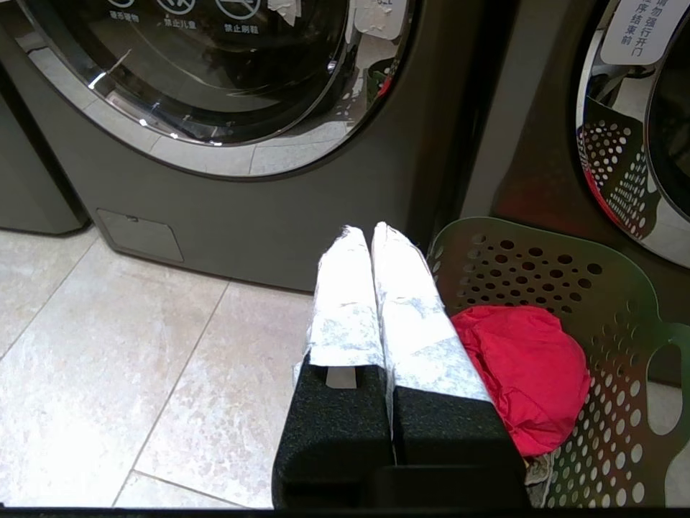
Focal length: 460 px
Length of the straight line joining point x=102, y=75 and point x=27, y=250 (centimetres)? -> 54
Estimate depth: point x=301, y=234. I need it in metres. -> 0.78
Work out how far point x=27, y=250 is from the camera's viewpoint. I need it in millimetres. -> 970
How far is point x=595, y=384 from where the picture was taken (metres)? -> 0.64
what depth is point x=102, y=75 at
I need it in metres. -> 0.63
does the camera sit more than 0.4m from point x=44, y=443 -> Yep
